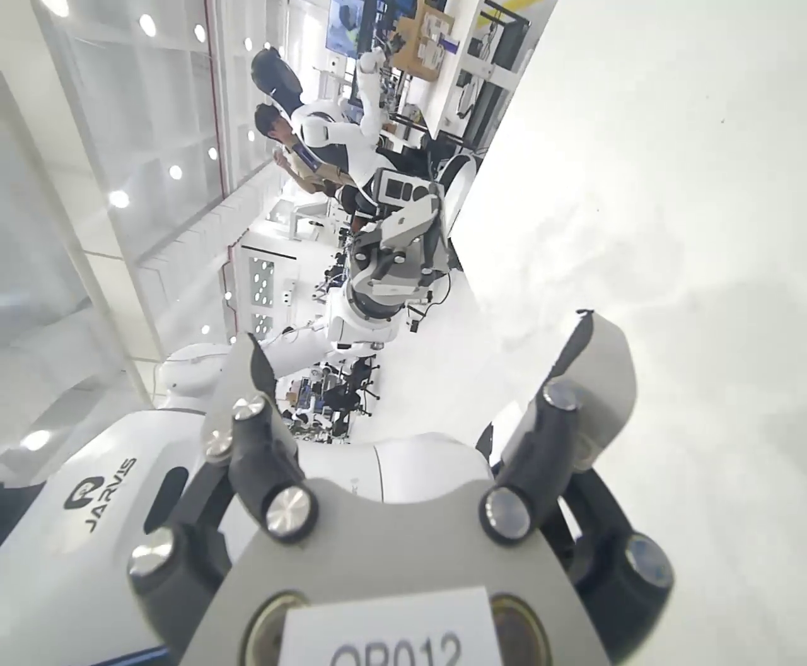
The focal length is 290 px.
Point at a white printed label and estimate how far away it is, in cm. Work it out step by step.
Pixel: (435, 627)
Endpoints: (285, 626), (493, 626)
Size in pixels = 493 - 285 = 208 px
True size ~ 3.3 cm
Depth = focal length * true size / size in pixels = 290 * 3.3 / 208 = 4.6 cm
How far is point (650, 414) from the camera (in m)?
0.195
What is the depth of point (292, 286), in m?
5.962
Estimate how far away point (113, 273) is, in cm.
403.3
